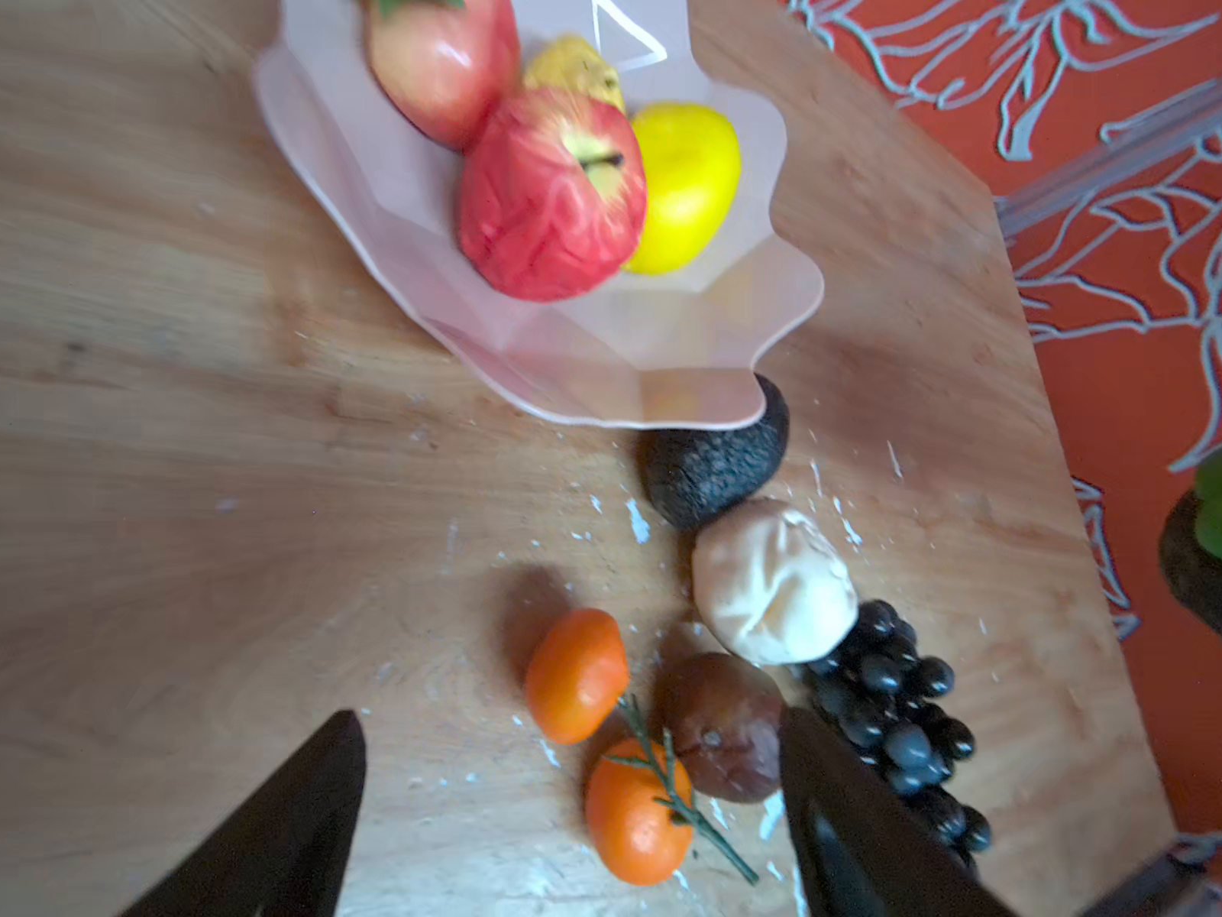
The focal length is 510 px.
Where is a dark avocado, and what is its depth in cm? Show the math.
Pixel: (706, 469)
Opposite edges: (648, 495), (788, 418)
Apparent size = sqrt((788 - 648)^2 + (495 - 418)^2) = 160 px
True size ≈ 7.2 cm
Distance from the camera = focal length * true size / apparent size = 510 * 7.2 / 160 = 22.9 cm
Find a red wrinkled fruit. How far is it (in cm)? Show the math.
Pixel: (554, 189)
Opposite edges: (462, 181), (644, 211)
Apparent size = sqrt((644 - 462)^2 + (211 - 181)^2) = 184 px
True size ≈ 6.9 cm
Distance from the camera = focal length * true size / apparent size = 510 * 6.9 / 184 = 19.1 cm
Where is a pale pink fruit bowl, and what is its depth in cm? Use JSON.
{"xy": [641, 354], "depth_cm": 24.6}
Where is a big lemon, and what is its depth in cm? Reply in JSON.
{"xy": [686, 135], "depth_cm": 22.6}
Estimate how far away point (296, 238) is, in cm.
19.7
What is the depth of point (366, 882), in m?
0.16
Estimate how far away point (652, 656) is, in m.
0.23
